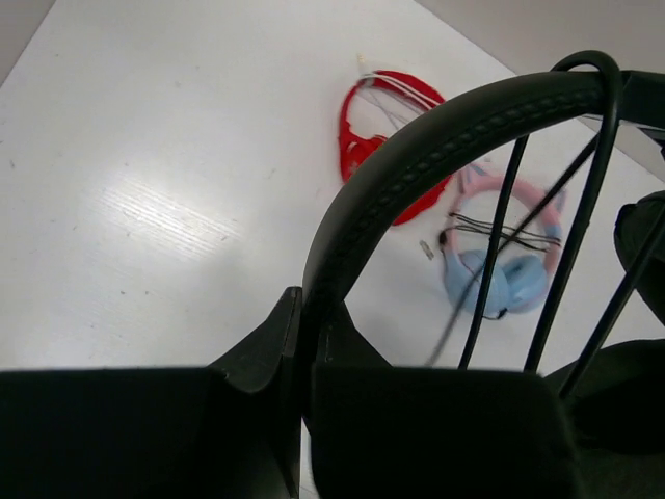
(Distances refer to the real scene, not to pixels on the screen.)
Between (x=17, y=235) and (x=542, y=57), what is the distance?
0.711m

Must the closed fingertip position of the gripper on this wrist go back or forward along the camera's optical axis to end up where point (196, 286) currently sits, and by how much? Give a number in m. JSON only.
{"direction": "forward", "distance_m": 0.349}

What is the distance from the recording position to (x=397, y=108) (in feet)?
1.867

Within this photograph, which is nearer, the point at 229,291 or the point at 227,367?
the point at 227,367

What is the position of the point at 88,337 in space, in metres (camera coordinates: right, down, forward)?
(-0.281, 0.097, 0.467)

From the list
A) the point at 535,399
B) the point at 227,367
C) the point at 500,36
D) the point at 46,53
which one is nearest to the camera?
the point at 535,399

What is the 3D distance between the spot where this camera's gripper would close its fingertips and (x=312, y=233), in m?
0.391

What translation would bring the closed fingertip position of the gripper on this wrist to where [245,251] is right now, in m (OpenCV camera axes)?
(-0.103, -0.019, 0.365)

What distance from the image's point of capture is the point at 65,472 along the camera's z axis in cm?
3.0

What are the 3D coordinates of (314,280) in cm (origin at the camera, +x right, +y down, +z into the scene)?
(-0.5, 0.7, 11.1)

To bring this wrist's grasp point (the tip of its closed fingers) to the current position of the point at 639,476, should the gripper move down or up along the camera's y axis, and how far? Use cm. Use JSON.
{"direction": "down", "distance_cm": 5.9}

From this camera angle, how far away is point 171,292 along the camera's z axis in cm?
49.1

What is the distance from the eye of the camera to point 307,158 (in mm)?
536

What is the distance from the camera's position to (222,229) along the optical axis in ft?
1.665

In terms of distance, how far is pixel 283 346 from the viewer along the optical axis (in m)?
0.092

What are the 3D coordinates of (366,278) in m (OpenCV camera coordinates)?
(0.046, 0.034, 0.556)

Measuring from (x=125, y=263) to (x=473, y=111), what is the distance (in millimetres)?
473

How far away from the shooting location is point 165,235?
0.490 m

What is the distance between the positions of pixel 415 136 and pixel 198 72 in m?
0.480

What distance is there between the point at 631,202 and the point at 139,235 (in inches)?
29.99

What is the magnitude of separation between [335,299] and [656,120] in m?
0.093

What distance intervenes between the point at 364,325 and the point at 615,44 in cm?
47.8

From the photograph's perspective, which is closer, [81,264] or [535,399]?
[535,399]

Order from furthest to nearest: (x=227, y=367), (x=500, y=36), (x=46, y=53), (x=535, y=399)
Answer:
(x=500, y=36), (x=46, y=53), (x=227, y=367), (x=535, y=399)

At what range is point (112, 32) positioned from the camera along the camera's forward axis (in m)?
0.476

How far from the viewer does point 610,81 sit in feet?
0.315

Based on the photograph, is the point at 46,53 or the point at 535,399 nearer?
the point at 535,399
